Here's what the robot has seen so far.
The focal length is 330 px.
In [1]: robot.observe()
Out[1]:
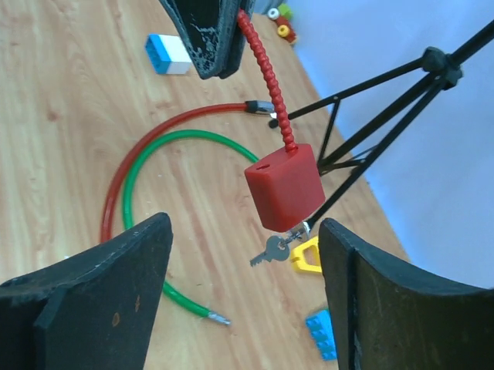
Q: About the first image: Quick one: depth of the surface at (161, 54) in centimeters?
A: 57.1 centimetres
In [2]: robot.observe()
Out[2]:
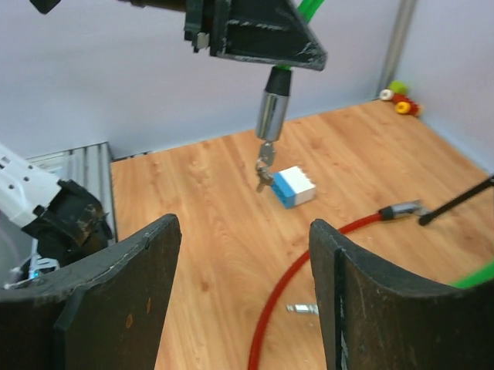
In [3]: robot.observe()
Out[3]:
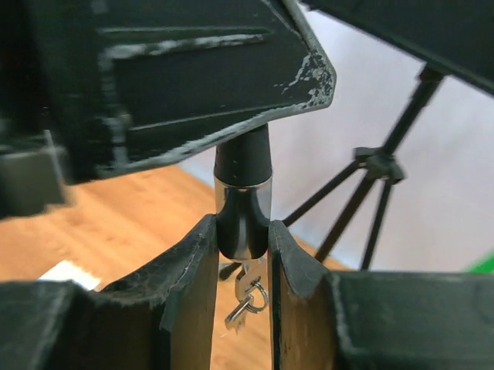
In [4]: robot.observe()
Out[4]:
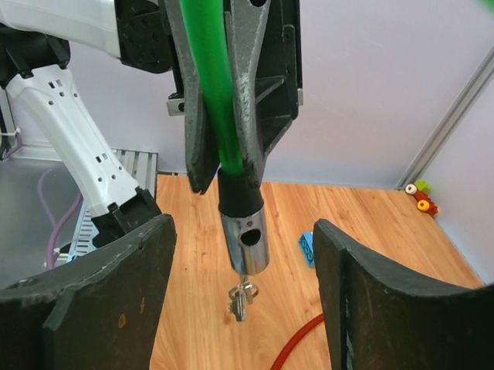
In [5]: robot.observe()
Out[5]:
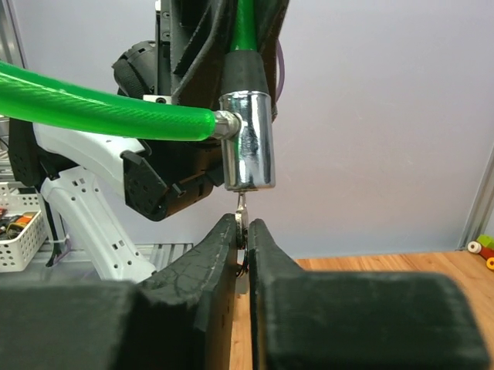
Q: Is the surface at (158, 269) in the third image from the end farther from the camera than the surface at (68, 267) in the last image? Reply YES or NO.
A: NO
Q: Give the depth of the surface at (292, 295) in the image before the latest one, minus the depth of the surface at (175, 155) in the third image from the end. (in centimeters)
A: 50.7 centimetres
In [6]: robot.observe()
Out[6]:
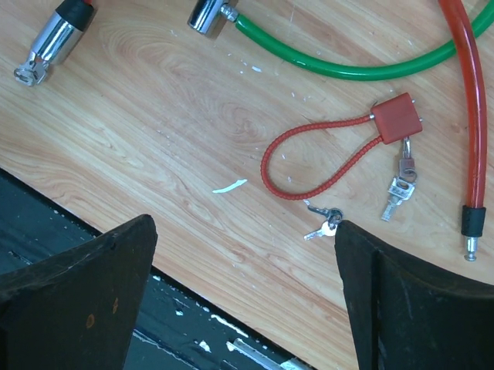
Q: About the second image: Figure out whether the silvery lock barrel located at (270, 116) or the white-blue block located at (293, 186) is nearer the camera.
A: The silvery lock barrel
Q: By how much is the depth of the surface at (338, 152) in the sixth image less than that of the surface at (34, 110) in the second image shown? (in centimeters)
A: 36.1 centimetres
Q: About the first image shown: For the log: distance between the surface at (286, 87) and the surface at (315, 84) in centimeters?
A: 11.9 centimetres
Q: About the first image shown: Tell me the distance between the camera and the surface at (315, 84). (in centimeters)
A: 84.6 centimetres
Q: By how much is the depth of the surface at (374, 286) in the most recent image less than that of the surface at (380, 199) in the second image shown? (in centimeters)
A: 51.0 centimetres
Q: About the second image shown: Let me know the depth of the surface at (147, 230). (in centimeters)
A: 12.2 centimetres
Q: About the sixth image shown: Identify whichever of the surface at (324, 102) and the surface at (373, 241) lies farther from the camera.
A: The surface at (324, 102)
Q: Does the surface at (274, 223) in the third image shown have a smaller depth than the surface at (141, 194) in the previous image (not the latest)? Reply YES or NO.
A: YES
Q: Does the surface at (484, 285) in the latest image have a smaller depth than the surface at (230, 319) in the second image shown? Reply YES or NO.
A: YES
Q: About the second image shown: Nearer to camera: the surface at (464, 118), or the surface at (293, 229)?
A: The surface at (293, 229)
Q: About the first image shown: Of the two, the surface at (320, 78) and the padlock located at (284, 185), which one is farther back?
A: The surface at (320, 78)
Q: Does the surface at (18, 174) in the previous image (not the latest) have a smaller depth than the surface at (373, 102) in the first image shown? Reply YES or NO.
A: YES
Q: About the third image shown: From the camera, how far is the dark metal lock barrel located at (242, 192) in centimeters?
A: 11.5 centimetres
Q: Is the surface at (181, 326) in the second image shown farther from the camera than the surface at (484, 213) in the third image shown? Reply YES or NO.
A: NO
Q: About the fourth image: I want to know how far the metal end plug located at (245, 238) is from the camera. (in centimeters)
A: 15.5 centimetres
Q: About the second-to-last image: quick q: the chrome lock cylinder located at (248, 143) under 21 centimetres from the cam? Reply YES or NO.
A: YES
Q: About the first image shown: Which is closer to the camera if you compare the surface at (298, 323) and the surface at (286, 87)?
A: The surface at (298, 323)
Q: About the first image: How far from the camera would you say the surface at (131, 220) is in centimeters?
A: 42.8 centimetres
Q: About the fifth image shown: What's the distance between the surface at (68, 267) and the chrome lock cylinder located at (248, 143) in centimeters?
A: 73.6 centimetres
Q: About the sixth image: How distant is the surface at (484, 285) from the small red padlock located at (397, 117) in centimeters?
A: 20.7 centimetres
